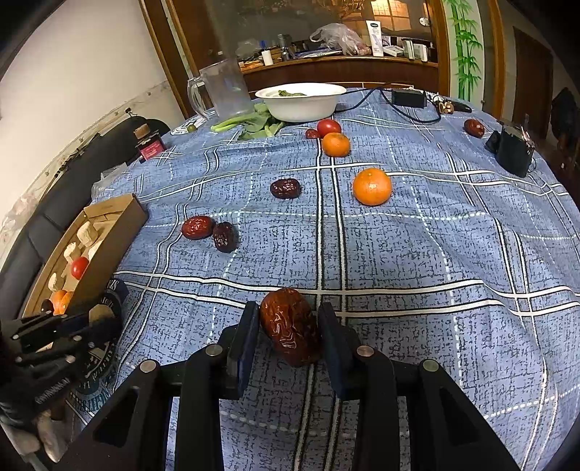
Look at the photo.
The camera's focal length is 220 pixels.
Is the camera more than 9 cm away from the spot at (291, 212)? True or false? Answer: True.
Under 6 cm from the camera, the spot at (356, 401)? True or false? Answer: False.
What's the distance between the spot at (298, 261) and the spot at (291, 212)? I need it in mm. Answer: 52
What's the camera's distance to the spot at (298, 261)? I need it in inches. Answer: 6.2
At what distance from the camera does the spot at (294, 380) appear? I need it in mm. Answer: 106
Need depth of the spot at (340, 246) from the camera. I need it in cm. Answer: 15.7
